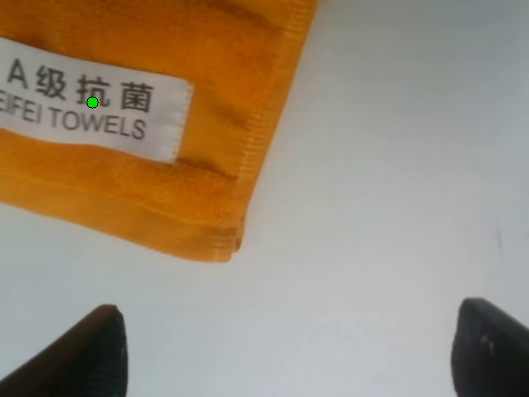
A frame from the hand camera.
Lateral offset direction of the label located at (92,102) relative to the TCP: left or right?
Left
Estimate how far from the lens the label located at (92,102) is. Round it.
16 cm
